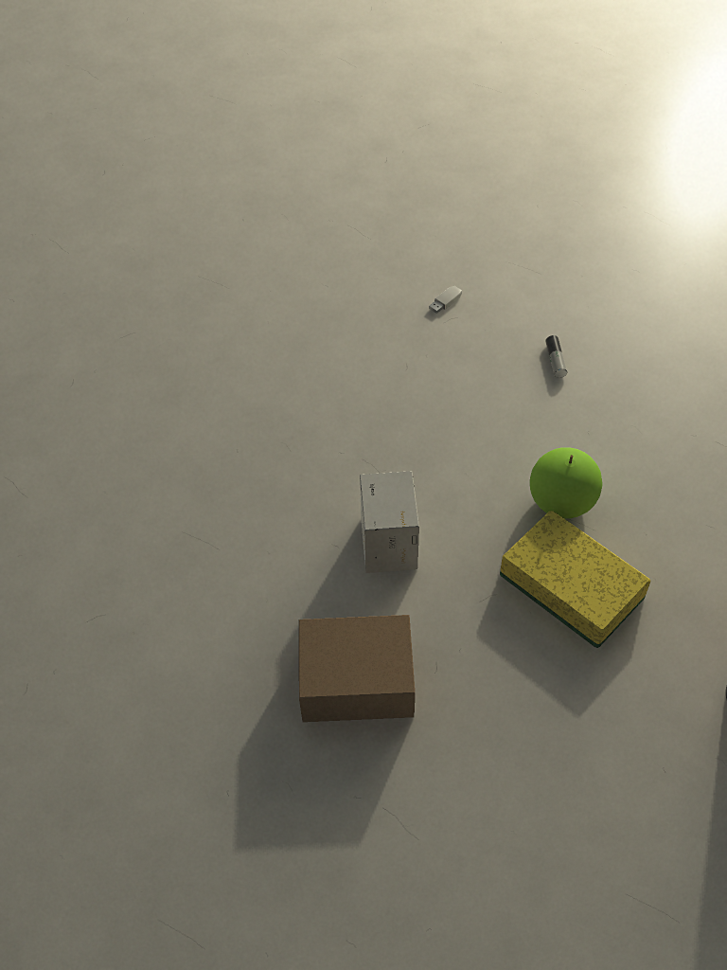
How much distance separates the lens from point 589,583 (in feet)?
3.162

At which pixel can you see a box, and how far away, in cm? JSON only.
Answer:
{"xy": [356, 668], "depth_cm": 90.0}

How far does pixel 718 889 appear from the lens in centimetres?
83.4

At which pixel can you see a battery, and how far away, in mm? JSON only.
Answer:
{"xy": [556, 356], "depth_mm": 1153}

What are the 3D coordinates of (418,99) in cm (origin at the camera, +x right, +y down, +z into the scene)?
(7.5, -51.8, 145.8)

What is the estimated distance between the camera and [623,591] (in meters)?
0.959

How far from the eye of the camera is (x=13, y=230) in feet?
4.305

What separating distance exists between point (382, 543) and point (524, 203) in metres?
0.561

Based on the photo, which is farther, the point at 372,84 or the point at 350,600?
the point at 372,84

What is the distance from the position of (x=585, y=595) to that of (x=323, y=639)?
0.236 meters

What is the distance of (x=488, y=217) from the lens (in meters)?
1.311

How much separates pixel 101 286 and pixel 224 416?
25.4 cm

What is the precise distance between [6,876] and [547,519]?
55.1 centimetres

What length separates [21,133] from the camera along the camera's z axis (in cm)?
142.9

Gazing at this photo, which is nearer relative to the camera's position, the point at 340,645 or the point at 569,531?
the point at 340,645

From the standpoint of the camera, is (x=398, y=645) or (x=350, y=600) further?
(x=350, y=600)

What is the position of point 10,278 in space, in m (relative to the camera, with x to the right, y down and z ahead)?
(-0.411, -0.241, 1.262)

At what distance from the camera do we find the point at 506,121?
1425 mm

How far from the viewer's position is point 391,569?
1.009m
